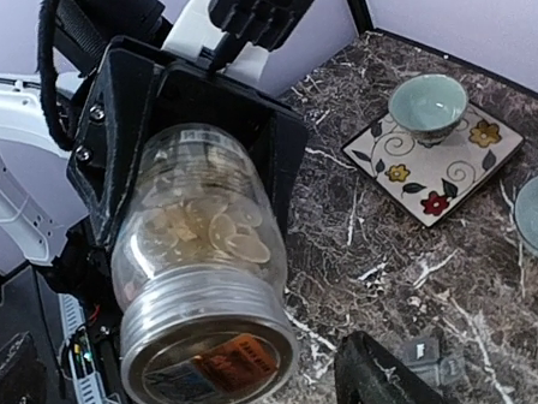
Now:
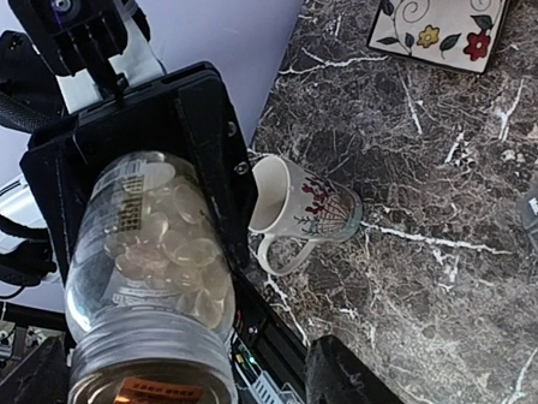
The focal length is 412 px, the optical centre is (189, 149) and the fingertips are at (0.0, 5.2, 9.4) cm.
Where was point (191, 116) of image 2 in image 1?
[281, 141]
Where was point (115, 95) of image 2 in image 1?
[209, 68]
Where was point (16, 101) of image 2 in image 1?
[86, 18]
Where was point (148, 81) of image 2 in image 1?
[242, 81]
